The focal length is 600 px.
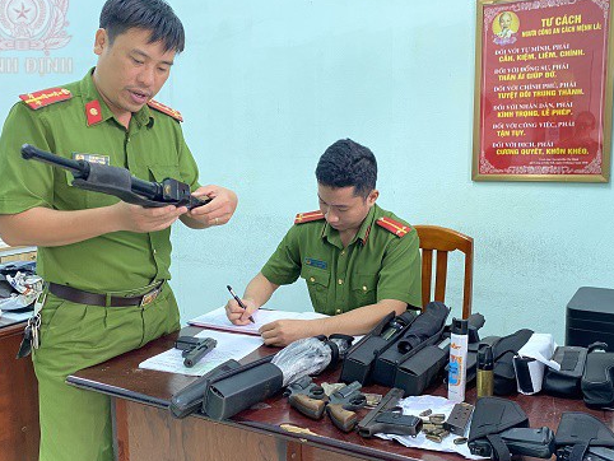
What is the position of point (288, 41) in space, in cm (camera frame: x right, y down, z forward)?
(-9, -92, 293)

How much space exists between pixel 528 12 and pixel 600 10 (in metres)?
0.26

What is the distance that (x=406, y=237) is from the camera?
190 centimetres

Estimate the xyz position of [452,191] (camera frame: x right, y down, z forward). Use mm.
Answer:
(632, -168, 2585)

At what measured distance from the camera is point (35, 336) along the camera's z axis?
4.64 ft

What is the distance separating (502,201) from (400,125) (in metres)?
0.56

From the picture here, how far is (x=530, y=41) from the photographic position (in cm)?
232

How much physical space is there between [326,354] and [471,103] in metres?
1.51

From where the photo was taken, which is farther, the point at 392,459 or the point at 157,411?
the point at 157,411

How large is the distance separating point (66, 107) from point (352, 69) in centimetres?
165

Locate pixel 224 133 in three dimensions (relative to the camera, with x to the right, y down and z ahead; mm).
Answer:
(-437, -519, 3207)

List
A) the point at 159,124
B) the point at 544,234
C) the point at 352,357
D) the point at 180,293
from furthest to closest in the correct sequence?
the point at 180,293
the point at 544,234
the point at 159,124
the point at 352,357

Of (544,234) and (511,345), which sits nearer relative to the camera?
(511,345)

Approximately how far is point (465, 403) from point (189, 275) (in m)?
2.49

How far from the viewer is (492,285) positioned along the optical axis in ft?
8.36

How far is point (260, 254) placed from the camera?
3.20 m

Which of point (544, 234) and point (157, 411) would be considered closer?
point (157, 411)

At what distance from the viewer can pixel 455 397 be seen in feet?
3.99

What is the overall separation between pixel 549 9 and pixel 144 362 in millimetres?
1931

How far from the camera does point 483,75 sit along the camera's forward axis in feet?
7.98

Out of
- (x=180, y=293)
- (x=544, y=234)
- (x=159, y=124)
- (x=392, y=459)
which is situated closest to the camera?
(x=392, y=459)

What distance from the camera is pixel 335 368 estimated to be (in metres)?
1.43

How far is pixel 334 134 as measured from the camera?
286 cm
